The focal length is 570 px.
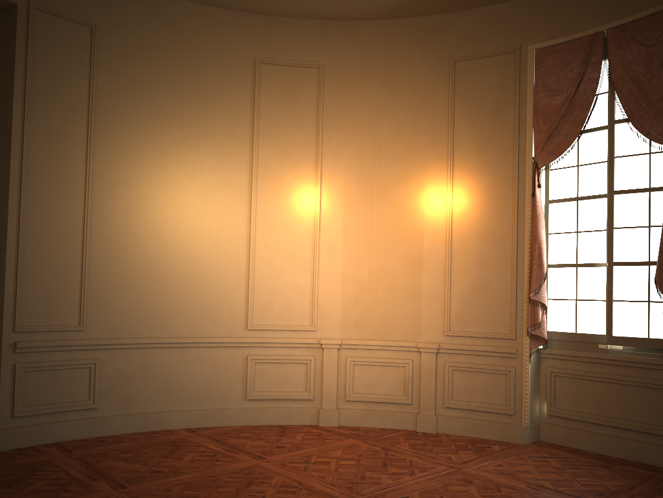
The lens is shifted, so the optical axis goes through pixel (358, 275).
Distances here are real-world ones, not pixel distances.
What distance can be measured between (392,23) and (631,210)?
3.09 m

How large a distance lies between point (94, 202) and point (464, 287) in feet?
11.8

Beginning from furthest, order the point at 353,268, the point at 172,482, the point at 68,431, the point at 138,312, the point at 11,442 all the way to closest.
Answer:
the point at 353,268
the point at 138,312
the point at 68,431
the point at 11,442
the point at 172,482

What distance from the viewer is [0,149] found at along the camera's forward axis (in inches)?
192

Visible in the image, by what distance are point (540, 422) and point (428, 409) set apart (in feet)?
3.53

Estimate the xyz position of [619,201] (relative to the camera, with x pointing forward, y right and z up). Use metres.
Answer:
(4.99, 2.27, 0.64)

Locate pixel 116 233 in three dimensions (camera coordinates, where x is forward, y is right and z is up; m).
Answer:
(5.39, -2.26, 0.39)

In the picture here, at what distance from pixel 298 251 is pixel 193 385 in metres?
1.71

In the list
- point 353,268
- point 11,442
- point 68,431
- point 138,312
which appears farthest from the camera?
point 353,268

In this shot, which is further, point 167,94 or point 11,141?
point 167,94

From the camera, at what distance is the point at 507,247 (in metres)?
5.52

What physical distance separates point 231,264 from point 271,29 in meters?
2.50

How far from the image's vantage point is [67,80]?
513cm

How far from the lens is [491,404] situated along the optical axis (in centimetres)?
552

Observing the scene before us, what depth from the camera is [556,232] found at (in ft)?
18.1

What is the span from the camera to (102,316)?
5.30 metres

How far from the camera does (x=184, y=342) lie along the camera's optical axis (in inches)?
223

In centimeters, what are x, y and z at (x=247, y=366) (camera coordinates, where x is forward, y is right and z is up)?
(588, -114, -93)

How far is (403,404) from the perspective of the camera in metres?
5.86

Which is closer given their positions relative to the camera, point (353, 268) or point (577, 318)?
point (577, 318)

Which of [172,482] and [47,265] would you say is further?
[47,265]

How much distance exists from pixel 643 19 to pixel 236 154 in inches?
154

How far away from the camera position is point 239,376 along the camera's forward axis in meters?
5.85
